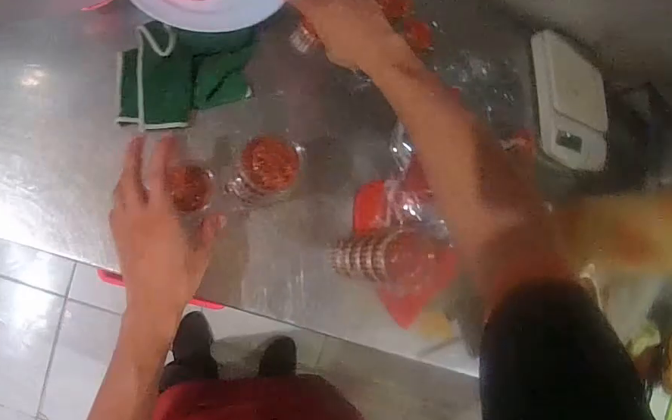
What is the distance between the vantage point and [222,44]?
0.527m

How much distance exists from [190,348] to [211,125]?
3.045 ft

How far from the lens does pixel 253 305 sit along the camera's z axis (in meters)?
0.538

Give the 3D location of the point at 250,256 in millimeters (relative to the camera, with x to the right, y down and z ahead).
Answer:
(-101, 55, 544)

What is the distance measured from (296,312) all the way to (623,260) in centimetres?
58.1

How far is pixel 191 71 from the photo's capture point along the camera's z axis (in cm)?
51.2

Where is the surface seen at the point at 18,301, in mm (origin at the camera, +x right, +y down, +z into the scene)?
(-951, 257, 1154)

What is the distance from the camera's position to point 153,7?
1.675 ft

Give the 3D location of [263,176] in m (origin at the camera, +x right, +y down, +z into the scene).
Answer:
(-0.064, -0.030, 0.415)

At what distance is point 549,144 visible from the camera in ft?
2.315

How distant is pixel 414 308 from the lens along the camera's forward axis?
596 millimetres

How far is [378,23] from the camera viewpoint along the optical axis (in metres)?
0.459

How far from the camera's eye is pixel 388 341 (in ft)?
1.934

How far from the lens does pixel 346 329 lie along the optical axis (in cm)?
57.6
